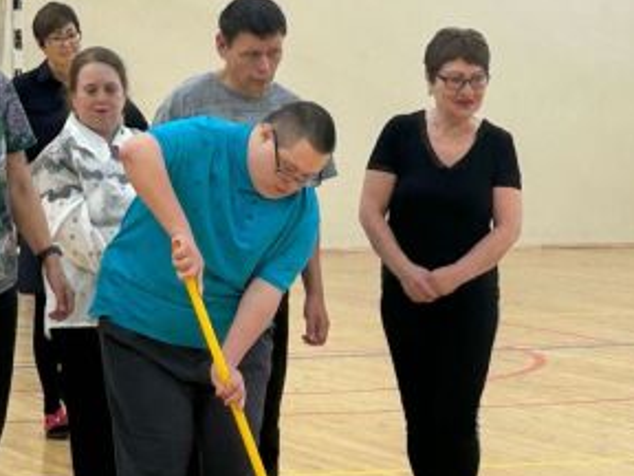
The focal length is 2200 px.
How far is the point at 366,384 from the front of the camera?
10.4 m

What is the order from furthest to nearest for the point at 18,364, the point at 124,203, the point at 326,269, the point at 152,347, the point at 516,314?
1. the point at 326,269
2. the point at 516,314
3. the point at 18,364
4. the point at 124,203
5. the point at 152,347

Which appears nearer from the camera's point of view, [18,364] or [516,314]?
[18,364]

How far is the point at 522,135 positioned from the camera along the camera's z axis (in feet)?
62.9

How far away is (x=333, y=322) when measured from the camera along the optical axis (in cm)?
1318

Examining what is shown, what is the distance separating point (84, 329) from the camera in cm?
663

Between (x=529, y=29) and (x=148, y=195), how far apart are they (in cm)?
1424

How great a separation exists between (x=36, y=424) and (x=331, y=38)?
9.73m

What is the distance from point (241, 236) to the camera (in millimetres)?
5284

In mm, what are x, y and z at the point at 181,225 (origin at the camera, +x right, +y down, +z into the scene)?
(-318, -28, 5176)

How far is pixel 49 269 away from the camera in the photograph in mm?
5938

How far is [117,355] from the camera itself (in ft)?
17.7

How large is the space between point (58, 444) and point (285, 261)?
3.33 m

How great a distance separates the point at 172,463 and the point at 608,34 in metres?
14.6

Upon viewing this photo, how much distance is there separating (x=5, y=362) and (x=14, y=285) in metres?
0.19

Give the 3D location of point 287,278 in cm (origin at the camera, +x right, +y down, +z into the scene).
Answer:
(-7, 10, 533)

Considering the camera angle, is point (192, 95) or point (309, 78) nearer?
point (192, 95)

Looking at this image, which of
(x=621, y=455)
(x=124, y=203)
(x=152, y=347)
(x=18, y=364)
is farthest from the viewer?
(x=18, y=364)

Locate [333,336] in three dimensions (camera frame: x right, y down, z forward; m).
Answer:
(0.09, 0.56, 12.52)

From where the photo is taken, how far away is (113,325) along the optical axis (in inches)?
212

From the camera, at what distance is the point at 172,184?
5.28 m

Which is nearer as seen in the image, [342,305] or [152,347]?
[152,347]

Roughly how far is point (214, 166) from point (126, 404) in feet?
2.05
